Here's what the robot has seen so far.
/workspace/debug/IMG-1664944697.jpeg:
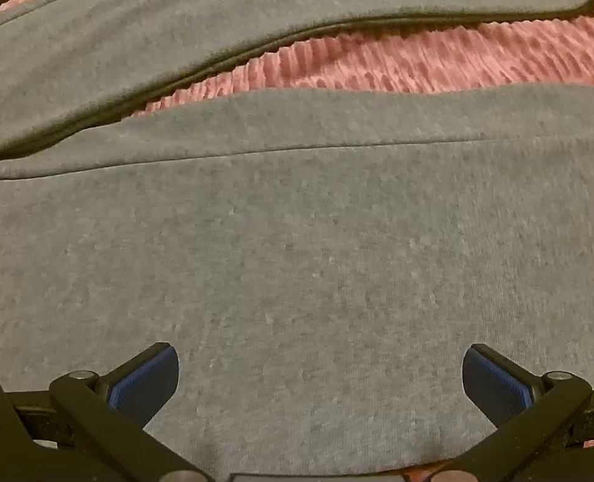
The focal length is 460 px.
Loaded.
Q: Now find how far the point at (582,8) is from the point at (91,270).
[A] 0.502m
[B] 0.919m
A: [A] 0.502m
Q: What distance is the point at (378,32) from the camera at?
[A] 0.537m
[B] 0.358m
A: [B] 0.358m
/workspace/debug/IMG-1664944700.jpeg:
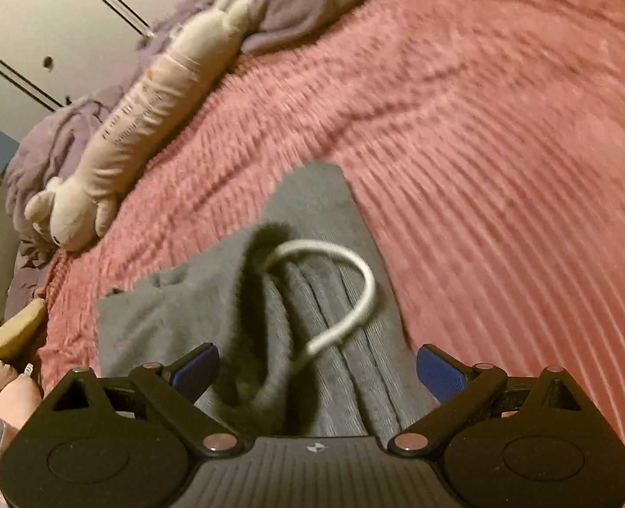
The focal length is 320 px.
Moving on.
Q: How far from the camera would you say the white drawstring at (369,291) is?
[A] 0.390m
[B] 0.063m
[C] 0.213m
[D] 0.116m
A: [C] 0.213m
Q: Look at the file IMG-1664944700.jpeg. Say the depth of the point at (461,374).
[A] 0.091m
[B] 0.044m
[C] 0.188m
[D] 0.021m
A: [A] 0.091m
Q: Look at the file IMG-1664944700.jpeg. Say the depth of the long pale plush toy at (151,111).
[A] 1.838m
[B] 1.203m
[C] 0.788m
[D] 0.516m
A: [D] 0.516m
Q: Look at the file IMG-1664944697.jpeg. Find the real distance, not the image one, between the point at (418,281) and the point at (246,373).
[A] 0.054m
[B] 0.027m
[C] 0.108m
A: [C] 0.108m
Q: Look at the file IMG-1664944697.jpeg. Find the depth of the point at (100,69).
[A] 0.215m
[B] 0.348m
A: [B] 0.348m
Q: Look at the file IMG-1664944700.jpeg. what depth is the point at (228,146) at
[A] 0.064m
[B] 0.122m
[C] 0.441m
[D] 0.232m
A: [C] 0.441m
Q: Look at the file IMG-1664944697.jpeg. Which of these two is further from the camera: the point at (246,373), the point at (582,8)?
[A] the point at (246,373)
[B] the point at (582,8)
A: [B] the point at (582,8)
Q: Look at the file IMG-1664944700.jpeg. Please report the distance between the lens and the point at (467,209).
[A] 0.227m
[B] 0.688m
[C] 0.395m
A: [A] 0.227m
